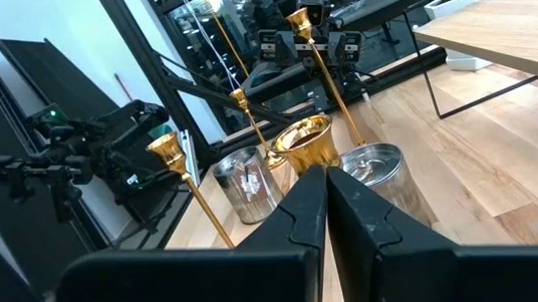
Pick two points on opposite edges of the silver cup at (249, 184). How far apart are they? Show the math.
Real span ≈ 7.0 cm
Edges: (228, 197), (270, 172)
Span in pixels = √((270 - 228)² + (197 - 172)²) = 49 px
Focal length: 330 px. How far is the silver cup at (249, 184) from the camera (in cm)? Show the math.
Distance = focal length · real span / span in pixels = 330 · 7.0 / 49 = 47.1 cm
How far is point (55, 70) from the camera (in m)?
1.35
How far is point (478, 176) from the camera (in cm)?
36.3
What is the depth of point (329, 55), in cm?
56.3
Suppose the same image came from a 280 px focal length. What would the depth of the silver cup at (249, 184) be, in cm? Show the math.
Distance = focal length · real span / span in pixels = 280 · 7.0 / 49 = 40.0 cm
